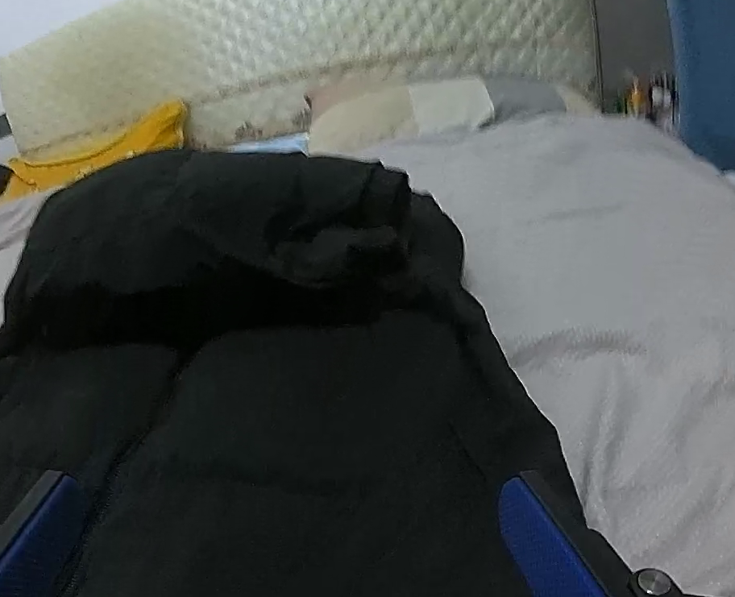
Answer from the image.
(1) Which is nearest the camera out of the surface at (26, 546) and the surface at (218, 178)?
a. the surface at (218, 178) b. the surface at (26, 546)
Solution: b
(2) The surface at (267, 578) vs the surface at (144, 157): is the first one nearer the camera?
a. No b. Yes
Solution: b
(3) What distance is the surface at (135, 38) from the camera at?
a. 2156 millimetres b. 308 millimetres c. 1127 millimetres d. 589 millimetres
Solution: c
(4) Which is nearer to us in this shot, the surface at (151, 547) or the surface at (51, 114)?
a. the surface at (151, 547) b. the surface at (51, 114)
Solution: a
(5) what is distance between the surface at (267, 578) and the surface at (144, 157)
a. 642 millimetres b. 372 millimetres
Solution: b
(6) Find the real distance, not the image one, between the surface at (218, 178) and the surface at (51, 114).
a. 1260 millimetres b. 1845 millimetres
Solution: a
